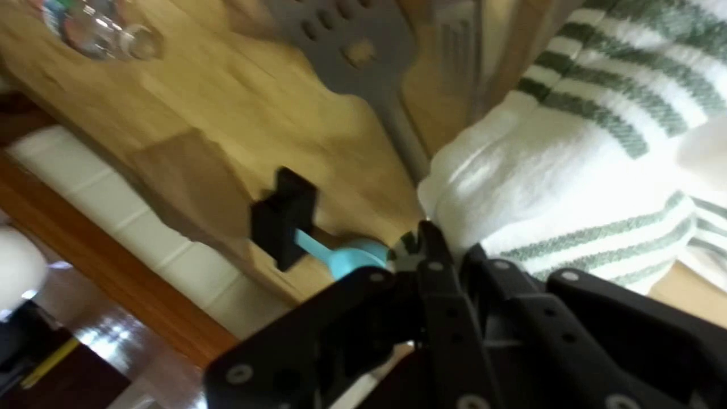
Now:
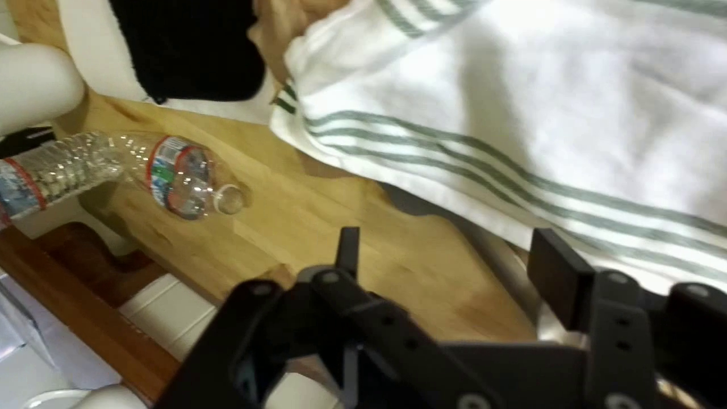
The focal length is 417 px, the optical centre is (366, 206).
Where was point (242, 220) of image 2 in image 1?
[152, 72]
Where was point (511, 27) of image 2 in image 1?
out of view
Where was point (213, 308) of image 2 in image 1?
[112, 170]
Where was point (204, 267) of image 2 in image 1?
[102, 122]
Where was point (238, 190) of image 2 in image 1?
[150, 34]
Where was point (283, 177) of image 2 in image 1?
[204, 30]
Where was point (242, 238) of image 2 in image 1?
[150, 94]
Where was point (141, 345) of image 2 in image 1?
[27, 187]
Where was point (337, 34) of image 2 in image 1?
out of view
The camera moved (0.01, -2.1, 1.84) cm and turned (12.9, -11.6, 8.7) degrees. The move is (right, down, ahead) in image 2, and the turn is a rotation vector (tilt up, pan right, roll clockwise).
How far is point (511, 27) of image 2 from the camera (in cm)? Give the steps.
In image 1: out of view, so can't triangulate
Depth ≈ 20.3 cm
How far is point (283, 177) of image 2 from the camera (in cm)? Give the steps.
In image 1: (204, 30)
Lens distortion: small
With the camera's turn undone = (204, 30) rotated by (-12.9, 11.6, -8.7) degrees = (287, 156)
Shift in y = 156 - 177 = -21 px
Pixels from centre = 156 - 206 = -50 px
Depth = (focal length · move down - pixels from centre · move ahead) / shift = (417 · (-2.1) - (-50) · 1.84) / (-21) = (-875.7 - (-92)) / (-21) = -783.7 / (-21) = 37.3 cm
